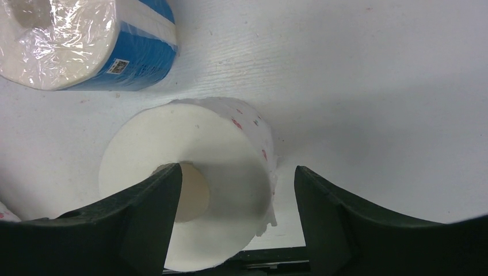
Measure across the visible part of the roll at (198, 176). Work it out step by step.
Physical span ≈ 10.0 cm
Edges: (144, 111), (250, 240)
Apparent span = √((250 - 144)² + (240 - 111)²) = 167 px
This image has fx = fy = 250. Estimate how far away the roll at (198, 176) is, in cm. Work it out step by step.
Depth = focal length × physical span / apparent span = 250 × 10.0 / 167 = 15.0 cm
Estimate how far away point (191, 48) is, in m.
0.248
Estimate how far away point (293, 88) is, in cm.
24.2
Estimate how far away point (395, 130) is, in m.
0.237
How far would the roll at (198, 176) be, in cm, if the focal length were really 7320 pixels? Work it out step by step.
Depth = focal length × physical span / apparent span = 7320 × 10.0 / 167 = 438.3 cm
